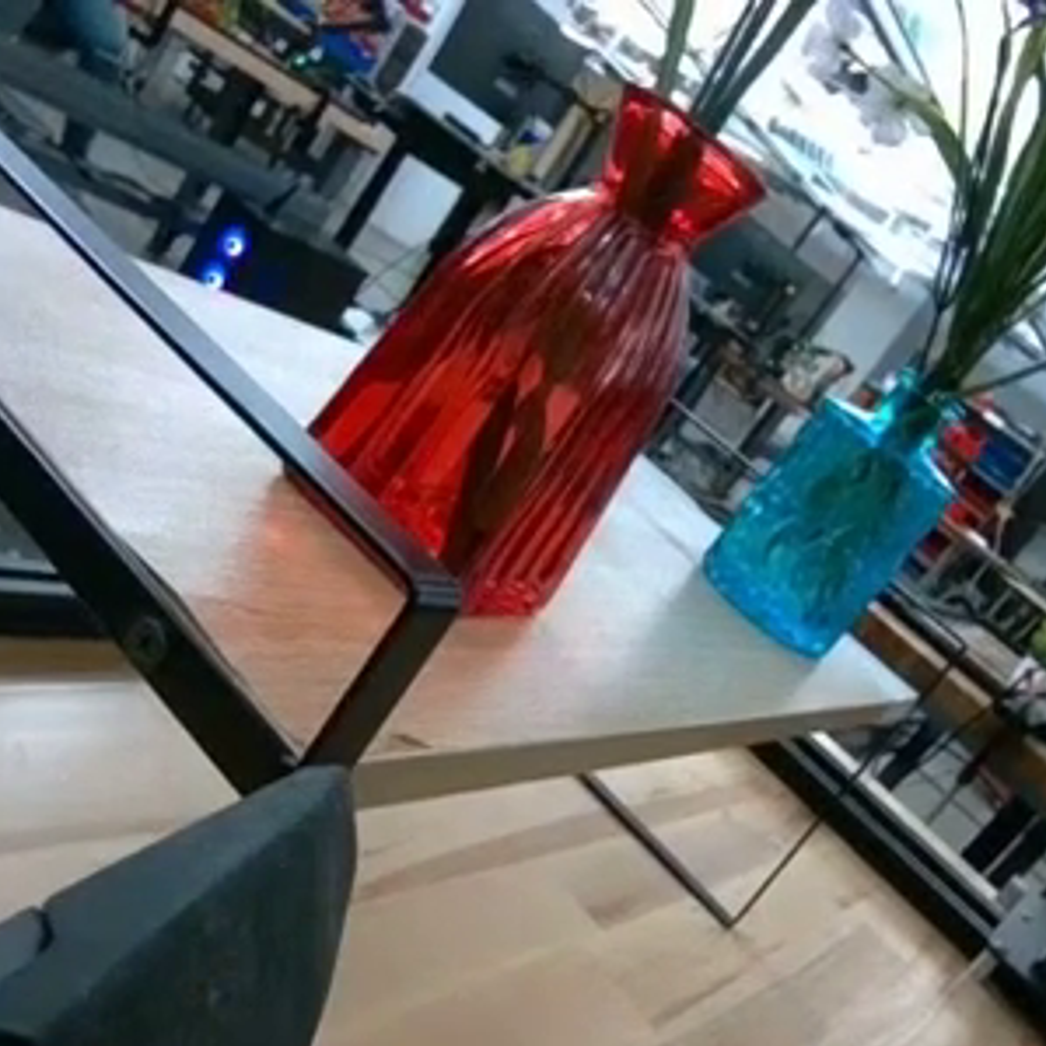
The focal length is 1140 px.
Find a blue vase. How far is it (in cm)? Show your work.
Position in the image: (827, 526)
Edge pixels: (783, 458), (908, 554)
Span in the image = √((908 − 783)² + (554 − 458)²) = 158 px
True span ≈ 6.2 cm
Depth = focal length × true span / span in the image = 1140 × 6.2 / 158 = 44.7 cm
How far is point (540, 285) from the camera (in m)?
0.23
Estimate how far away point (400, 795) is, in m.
0.19
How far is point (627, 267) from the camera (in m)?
0.24
